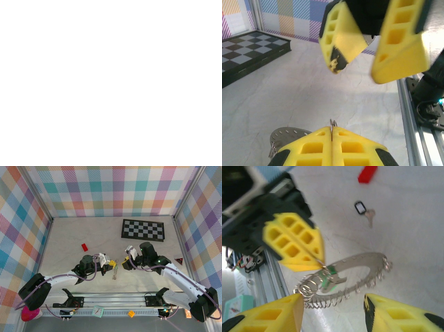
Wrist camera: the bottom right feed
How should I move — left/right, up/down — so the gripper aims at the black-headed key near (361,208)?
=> right: 7 centimeters / up: 1 centimeter
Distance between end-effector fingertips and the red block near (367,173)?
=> 38 centimeters
